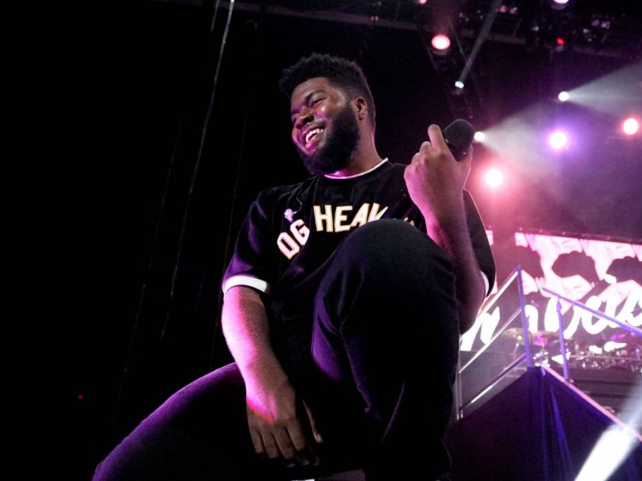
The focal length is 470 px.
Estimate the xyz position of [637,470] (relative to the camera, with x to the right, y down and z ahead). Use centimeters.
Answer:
(164, 119, 243)

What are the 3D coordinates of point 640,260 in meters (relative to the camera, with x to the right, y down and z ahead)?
(5.46, 0.34, 8.00)

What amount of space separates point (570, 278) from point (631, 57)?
11.3ft

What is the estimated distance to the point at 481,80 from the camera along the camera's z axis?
698 cm

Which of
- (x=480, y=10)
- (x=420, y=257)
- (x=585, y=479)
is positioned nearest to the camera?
(x=420, y=257)

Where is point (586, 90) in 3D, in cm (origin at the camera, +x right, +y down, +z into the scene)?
(421, -239, 744)

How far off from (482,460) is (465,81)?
17.1 feet

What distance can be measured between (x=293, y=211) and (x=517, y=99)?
721 cm

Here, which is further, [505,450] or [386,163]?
[505,450]

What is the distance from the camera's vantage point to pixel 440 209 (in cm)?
93

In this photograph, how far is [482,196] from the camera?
26.3ft

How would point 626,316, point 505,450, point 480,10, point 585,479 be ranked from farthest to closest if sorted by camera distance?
point 626,316 → point 480,10 → point 505,450 → point 585,479

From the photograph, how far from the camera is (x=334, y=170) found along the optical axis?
1549 millimetres

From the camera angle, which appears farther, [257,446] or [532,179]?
[532,179]

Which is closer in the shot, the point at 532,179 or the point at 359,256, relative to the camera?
the point at 359,256

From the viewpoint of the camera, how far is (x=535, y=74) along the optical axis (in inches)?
279

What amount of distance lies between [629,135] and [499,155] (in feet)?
7.57

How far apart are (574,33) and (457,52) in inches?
61.5

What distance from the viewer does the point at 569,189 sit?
8.27 metres

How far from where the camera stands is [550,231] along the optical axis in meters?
7.99

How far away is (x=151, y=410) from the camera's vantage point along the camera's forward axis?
4.75m

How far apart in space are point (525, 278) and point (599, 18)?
149 inches

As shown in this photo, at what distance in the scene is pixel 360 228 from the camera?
0.75 meters
